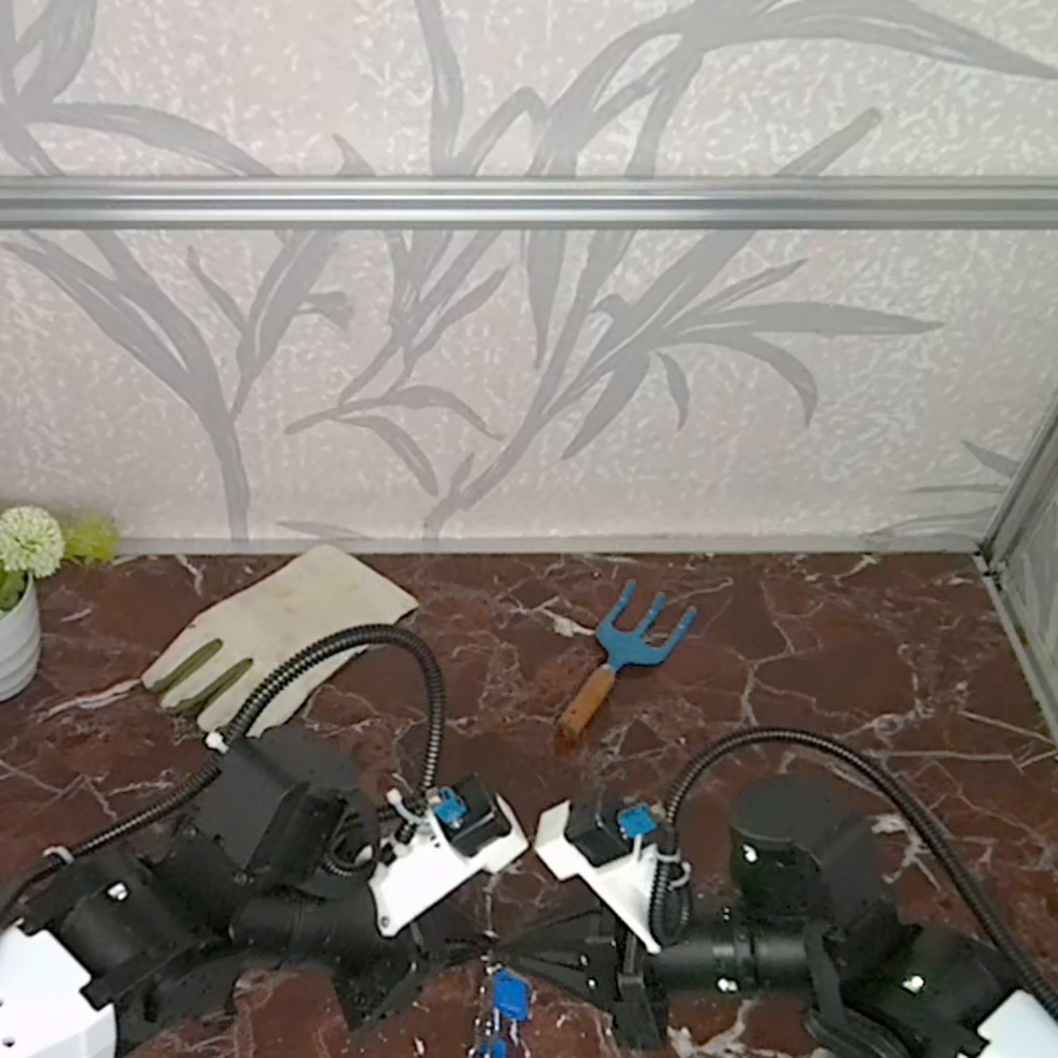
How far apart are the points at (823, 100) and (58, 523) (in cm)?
72.1
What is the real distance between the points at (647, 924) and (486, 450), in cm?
66.3
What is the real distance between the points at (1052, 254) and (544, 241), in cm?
44.3
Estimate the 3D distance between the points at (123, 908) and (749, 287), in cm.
81.6
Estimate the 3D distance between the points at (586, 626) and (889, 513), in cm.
37.3
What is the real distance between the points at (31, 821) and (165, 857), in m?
0.493
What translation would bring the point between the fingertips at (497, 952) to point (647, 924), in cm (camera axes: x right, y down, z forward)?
7.4, -3.5, -8.2
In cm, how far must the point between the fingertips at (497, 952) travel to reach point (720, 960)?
13.9
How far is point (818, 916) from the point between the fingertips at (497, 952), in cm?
20.2
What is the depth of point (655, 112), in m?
0.942
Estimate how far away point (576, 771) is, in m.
1.064
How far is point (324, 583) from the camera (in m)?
1.211
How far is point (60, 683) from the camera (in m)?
1.135
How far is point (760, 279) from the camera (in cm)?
106.0
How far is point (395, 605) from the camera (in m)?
1.184
